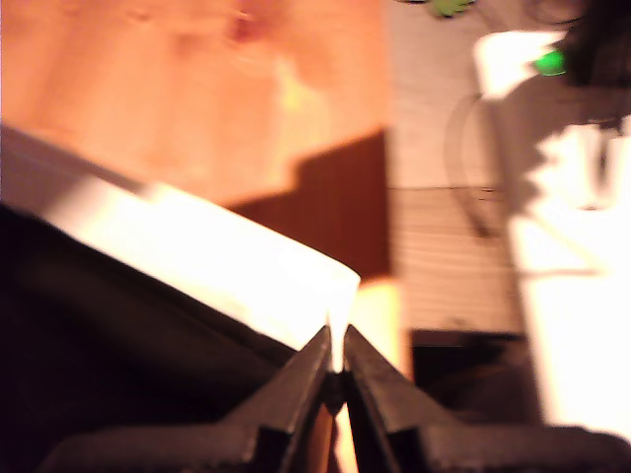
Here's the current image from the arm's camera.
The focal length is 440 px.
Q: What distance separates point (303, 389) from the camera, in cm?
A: 9.2 centimetres
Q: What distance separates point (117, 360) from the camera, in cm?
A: 23.6 centimetres
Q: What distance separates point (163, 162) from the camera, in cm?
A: 31.3 centimetres
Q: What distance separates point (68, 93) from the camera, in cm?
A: 34.2 centimetres
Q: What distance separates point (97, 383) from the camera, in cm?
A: 23.2 centimetres
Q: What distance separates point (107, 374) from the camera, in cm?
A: 23.4 centimetres
